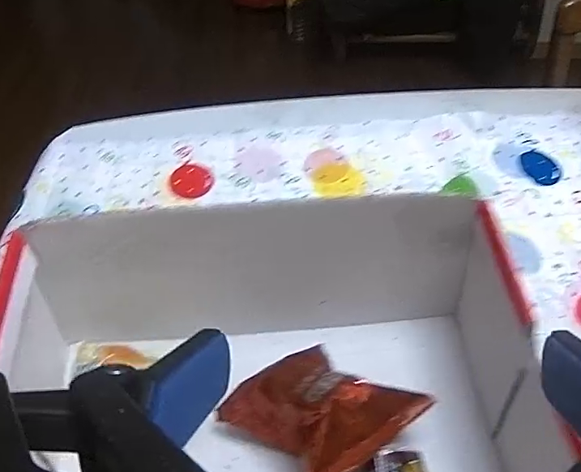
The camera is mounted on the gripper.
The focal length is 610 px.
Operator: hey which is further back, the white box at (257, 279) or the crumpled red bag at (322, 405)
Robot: The white box.
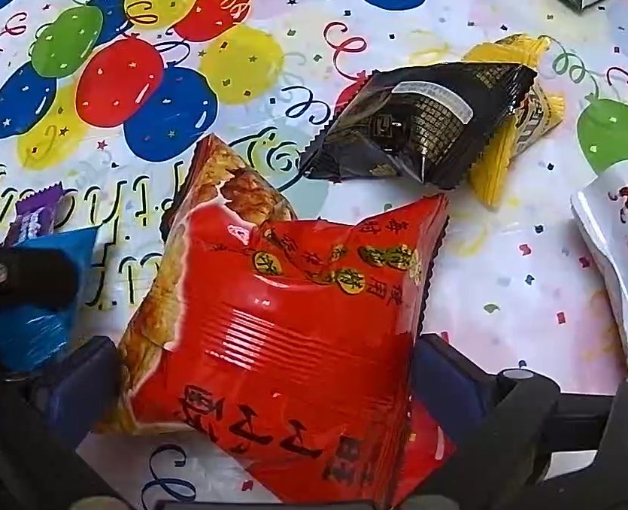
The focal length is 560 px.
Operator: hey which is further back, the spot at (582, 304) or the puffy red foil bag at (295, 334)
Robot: The spot at (582, 304).
